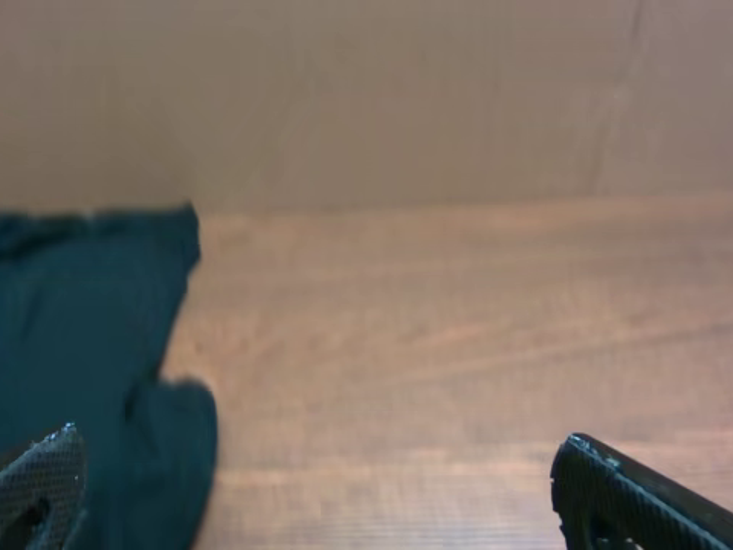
Prompt: What is the fingertip distance to the large black garment at (9,349)?
Response: 34.6 centimeters

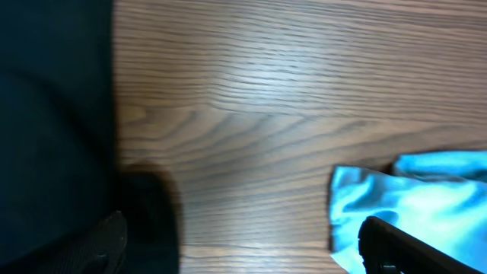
Prompt: What is the fingertip distance to the pale blue cloth at (428,199)?
Response: 21.8 centimeters

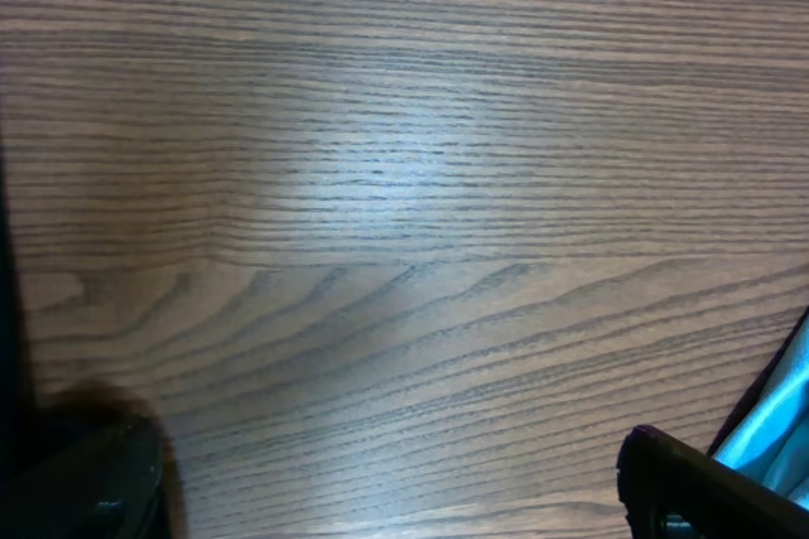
Prompt: What is the fingertip distance to the pale blue cloth at (796,446)?
Response: 28.7 centimeters

